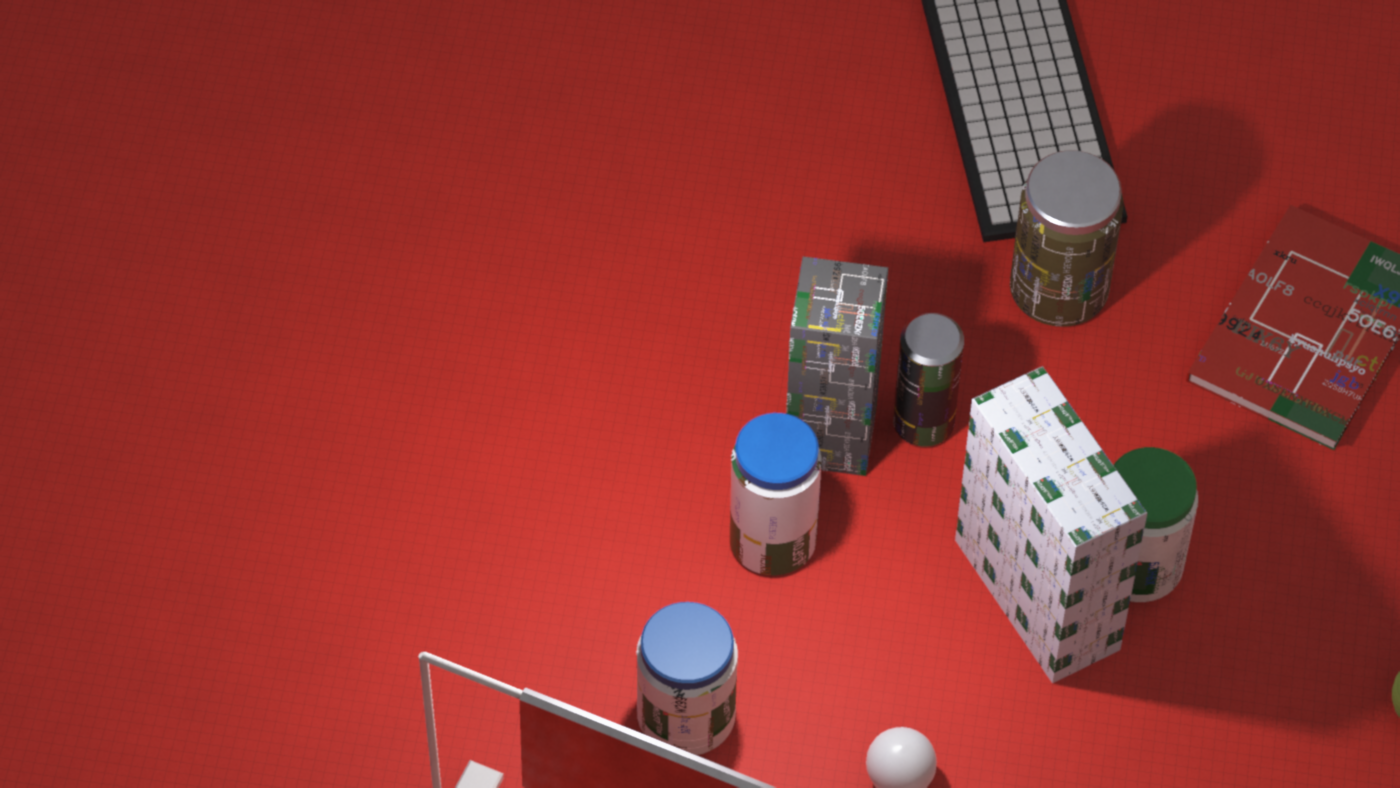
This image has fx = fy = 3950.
how far apart the can seen at x=928, y=379 and the ball seen at x=901, y=759
Close to 33 centimetres.
Tell me: the spot at x=594, y=745 or the keyboard seen at x=1012, y=96, which is nearer the camera?
The closer one is the spot at x=594, y=745.
What's the distance to the ball seen at x=901, y=759 from the camera position?
Somewhere near 315 centimetres.
What's the depth to the box seen at x=1048, y=524?
Maybe 310 centimetres.
How far is the spot at x=115, y=396 from where the picture was taken?
The camera is 339 centimetres from the spot at x=115, y=396.
Compute the norm of the vector from the box seen at x=1048, y=524 to the keyboard seen at x=1012, y=96.
Somewhere around 59 centimetres.
How far back from the lens is the can seen at x=928, y=379?
328 centimetres, roughly.
